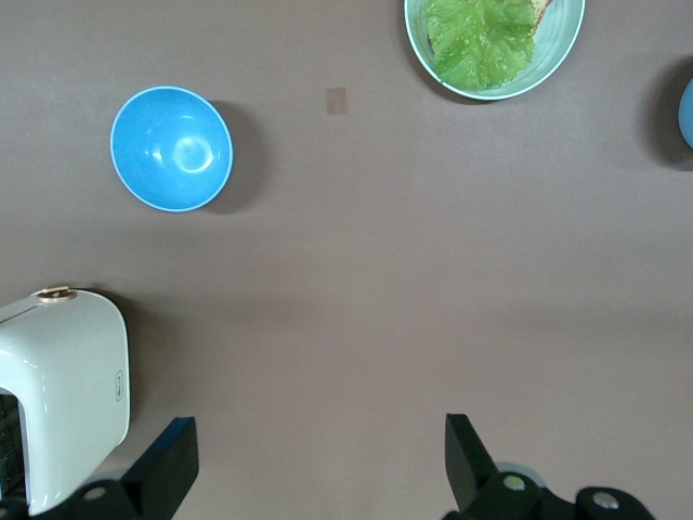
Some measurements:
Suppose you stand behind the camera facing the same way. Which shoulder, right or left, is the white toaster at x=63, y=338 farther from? right
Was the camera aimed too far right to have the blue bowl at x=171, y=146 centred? yes
